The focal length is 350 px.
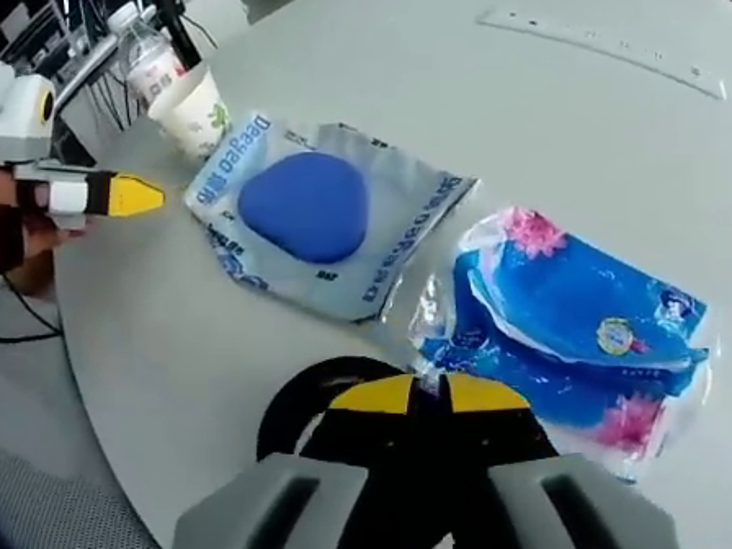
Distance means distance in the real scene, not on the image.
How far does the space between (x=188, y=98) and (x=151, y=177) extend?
0.159 metres

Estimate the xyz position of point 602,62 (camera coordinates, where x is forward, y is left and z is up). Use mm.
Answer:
(225, -221, 196)

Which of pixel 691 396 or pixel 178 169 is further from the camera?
pixel 178 169

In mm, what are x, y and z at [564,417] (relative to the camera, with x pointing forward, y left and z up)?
(128, -85, -68)

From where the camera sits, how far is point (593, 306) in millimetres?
138

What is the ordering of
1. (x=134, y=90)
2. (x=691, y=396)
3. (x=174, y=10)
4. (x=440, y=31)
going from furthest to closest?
(x=174, y=10) → (x=440, y=31) → (x=134, y=90) → (x=691, y=396)

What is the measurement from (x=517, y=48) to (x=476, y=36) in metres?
0.052

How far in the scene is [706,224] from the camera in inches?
5.38

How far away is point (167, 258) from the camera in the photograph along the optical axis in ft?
0.833

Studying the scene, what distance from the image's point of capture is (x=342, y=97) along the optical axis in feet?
0.943

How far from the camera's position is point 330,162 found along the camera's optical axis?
23.1cm

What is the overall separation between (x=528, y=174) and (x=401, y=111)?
118mm

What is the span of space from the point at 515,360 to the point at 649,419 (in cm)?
7.6

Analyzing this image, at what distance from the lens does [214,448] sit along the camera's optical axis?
0.564ft

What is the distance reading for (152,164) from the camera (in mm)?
343

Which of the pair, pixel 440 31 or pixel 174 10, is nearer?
pixel 440 31

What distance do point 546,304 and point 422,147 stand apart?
0.141 metres

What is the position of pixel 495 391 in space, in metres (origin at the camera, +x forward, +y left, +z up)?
(0.088, -0.034, -0.034)

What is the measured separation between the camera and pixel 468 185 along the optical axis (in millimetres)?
180

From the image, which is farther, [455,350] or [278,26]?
[278,26]

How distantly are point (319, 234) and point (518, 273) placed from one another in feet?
0.379

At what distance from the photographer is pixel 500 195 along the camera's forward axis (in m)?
0.193

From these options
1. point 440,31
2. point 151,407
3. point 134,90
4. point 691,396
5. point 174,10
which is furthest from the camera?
point 174,10
